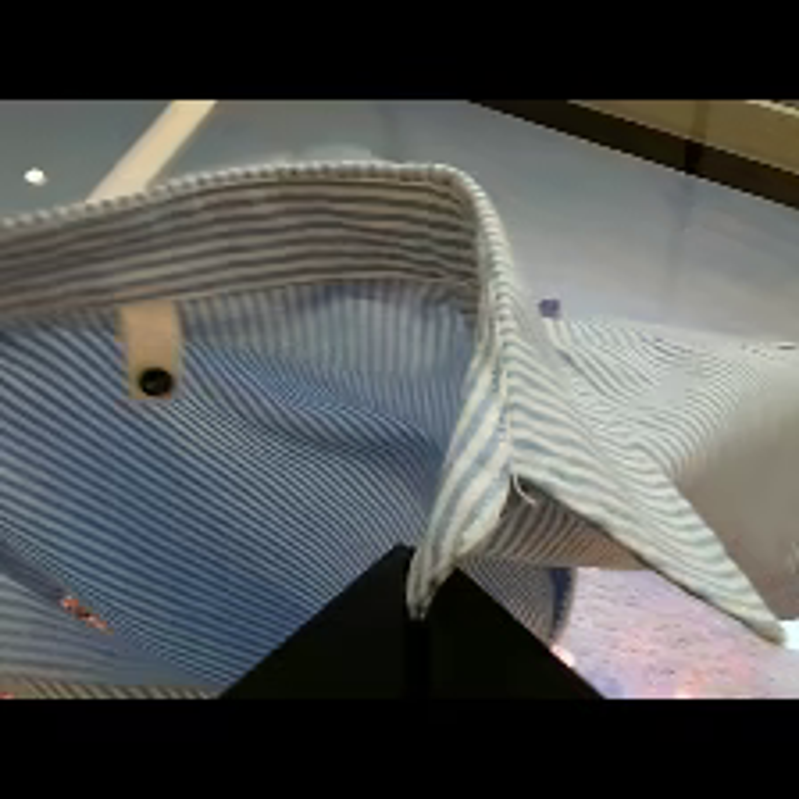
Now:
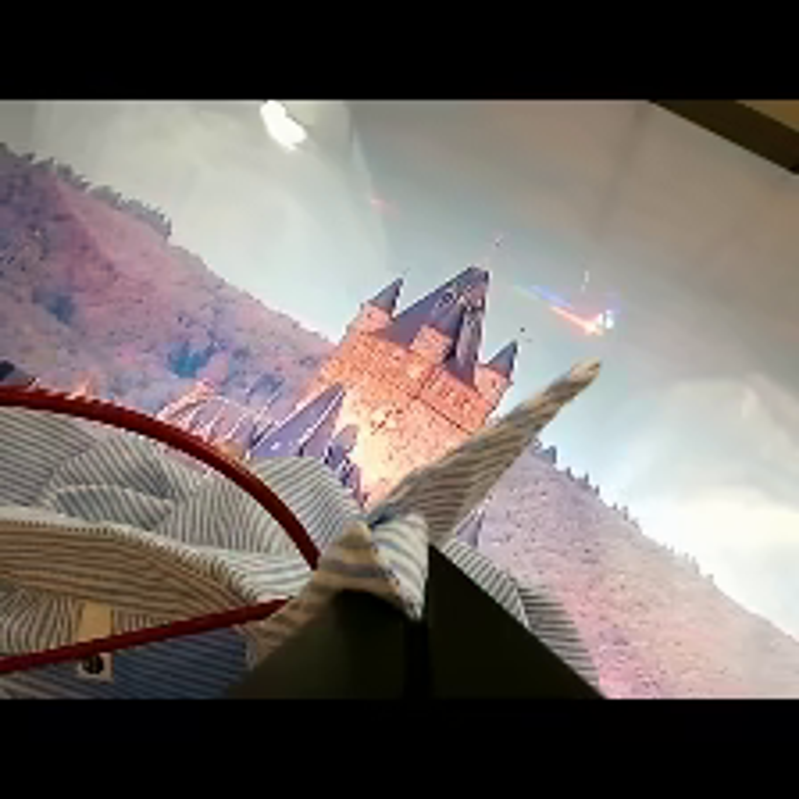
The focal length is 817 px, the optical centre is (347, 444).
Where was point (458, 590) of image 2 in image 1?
on the gripper
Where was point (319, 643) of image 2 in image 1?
on the gripper
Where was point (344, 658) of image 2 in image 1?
on the gripper
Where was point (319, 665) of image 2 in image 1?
on the gripper
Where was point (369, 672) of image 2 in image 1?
on the gripper
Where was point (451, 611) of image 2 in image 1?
on the gripper
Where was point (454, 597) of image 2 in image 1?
on the gripper
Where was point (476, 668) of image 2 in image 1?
on the gripper
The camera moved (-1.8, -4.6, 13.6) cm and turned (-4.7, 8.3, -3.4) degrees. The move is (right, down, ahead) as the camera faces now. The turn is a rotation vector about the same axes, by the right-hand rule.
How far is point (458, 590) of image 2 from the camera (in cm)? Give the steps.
Same point in image 1: it moves with the camera, so can't triangulate
Depth ≈ 13.9 cm
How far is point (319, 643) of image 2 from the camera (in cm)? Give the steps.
Same point in image 1: it moves with the camera, so can't triangulate
Depth ≈ 11.8 cm
